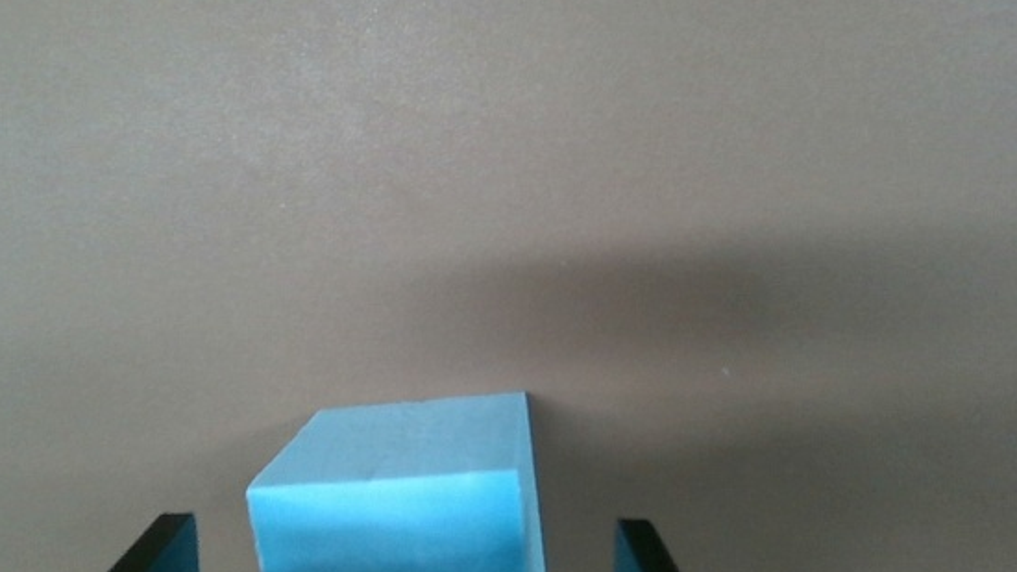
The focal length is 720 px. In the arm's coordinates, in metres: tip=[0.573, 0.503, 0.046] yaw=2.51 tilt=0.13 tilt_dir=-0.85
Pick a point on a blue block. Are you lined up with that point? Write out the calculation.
Blue block: pixel (400, 569)
Going straight down, the gripper lands at: (412, 533)
Offset right in the picture: about 0.001 m
Offset up in the picture: about 0.001 m
Picture right, in the arm's axes = (cos(yaw), sin(yaw)) = (cos(2.51), sin(2.51)) = (-0.807, 0.590)
Picture up, in the arm's axes = (-sin(yaw), cos(yaw)) = (-0.590, -0.807)
Move = offset right * picture right + offset up * picture up = 0.001 * (-0.807, 0.590) + 0.001 * (-0.590, -0.807) = (-0.001, 0.000) m
Target = tip + move = (0.573, 0.503) + (-0.001, 0.000) = (0.572, 0.503) m
Distance to move = sqrt((-0.001)^2 + 0.000^2) = 0.001 m
Lined up (within 0.02 m)? 0.001 < 0.02, so yes
